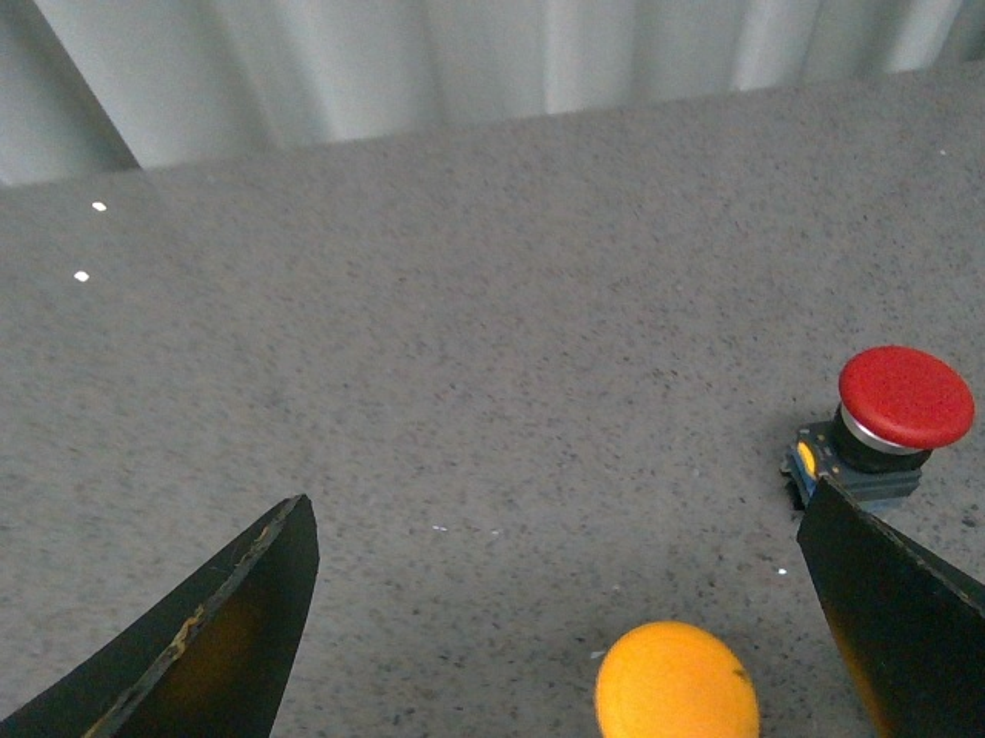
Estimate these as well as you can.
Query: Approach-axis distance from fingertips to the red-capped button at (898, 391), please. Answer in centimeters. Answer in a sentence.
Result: Counting only the direction the gripper points, the red-capped button at (898, 391) is ahead of the jaw tips by 8.9 cm.
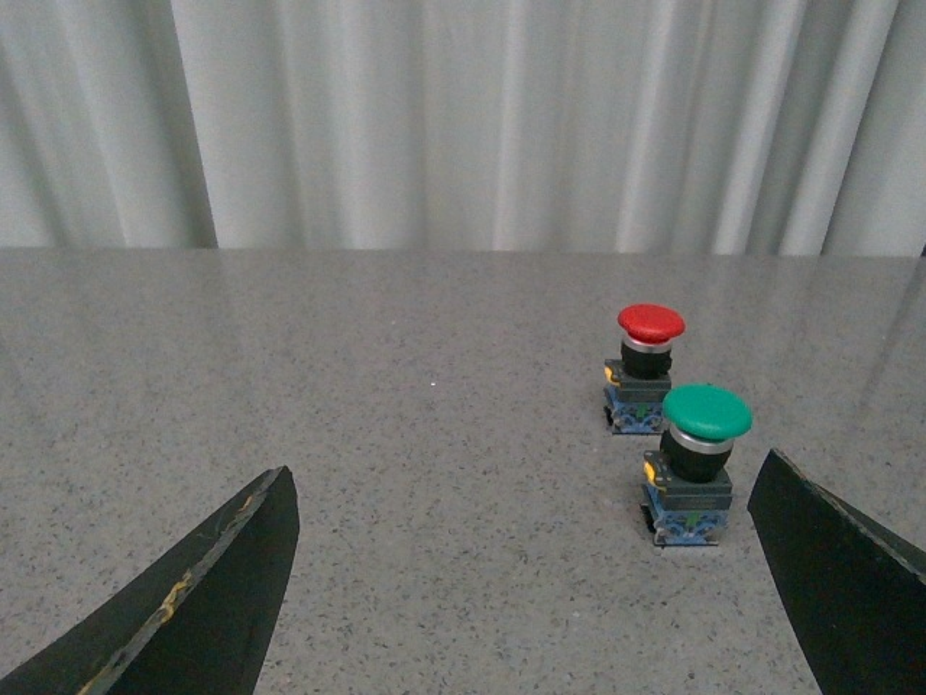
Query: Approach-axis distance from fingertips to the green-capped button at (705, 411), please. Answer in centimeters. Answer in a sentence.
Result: Counting only the direction the gripper points, the green-capped button at (705, 411) is ahead of the jaw tips by 13.4 cm.
